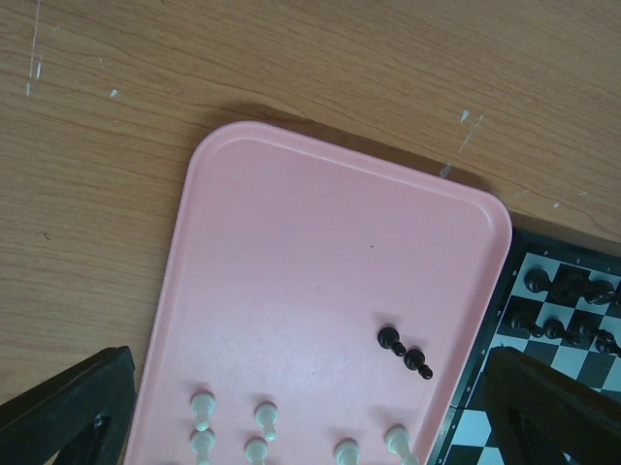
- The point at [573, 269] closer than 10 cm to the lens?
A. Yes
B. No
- B
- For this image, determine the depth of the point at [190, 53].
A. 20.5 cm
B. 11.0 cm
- A
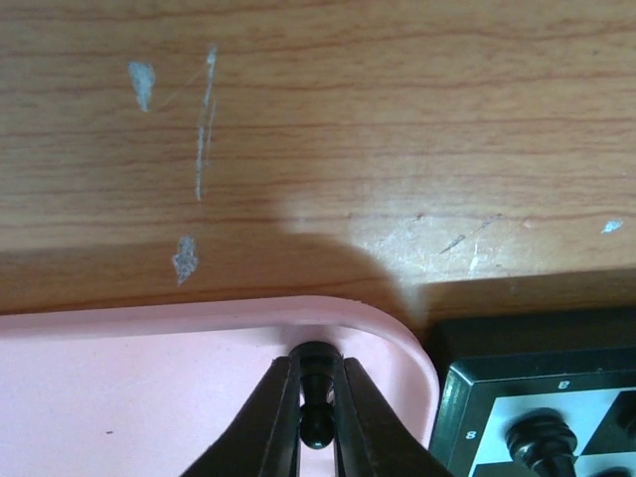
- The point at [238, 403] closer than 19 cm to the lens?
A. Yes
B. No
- A
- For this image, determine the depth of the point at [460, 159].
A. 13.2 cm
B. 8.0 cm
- B
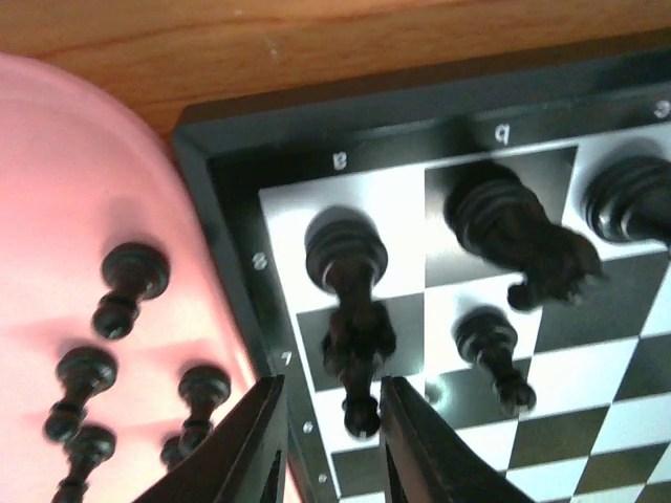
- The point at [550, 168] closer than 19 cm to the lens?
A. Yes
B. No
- A
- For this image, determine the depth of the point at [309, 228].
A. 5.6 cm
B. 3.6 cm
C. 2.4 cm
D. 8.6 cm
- D
